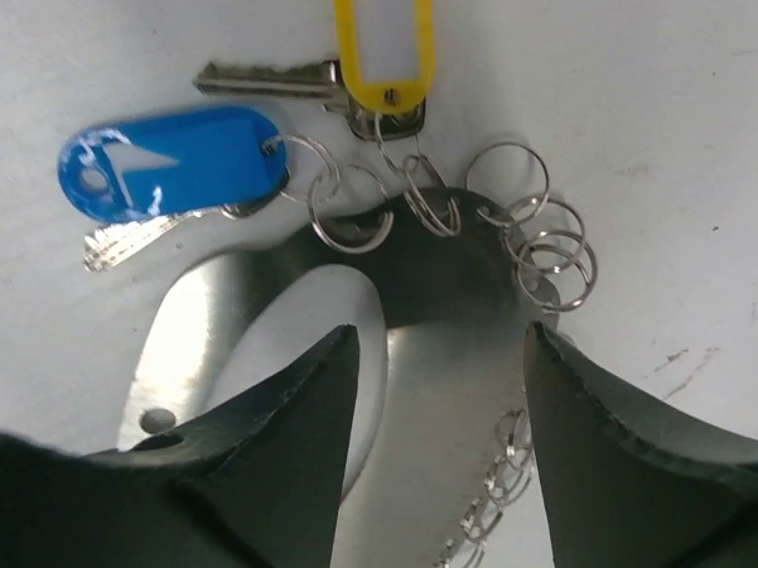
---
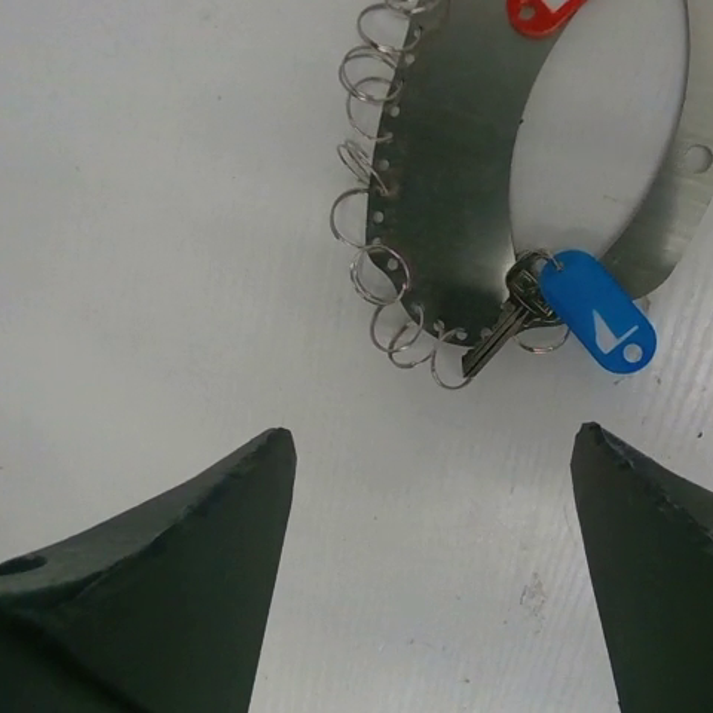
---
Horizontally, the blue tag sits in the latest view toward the right.
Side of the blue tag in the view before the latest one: left.
